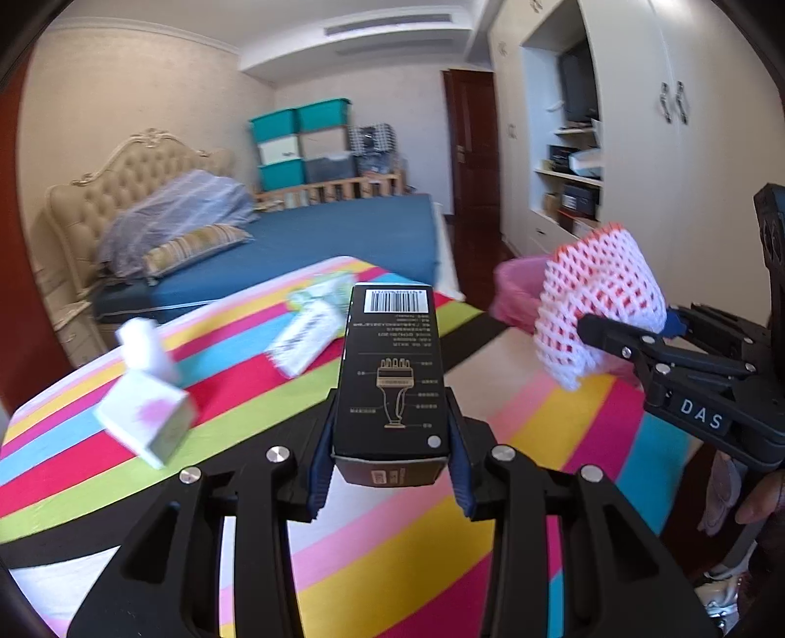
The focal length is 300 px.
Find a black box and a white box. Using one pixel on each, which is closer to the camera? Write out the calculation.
Black box: pixel (391, 435), depth ≈ 9.1 cm
White box: pixel (145, 412), depth ≈ 18.1 cm
Compare the depths: 9.1 < 18.1
Closer to the camera: black box
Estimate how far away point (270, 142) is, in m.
2.901
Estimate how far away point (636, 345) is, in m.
0.110
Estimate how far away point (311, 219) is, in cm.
166.4
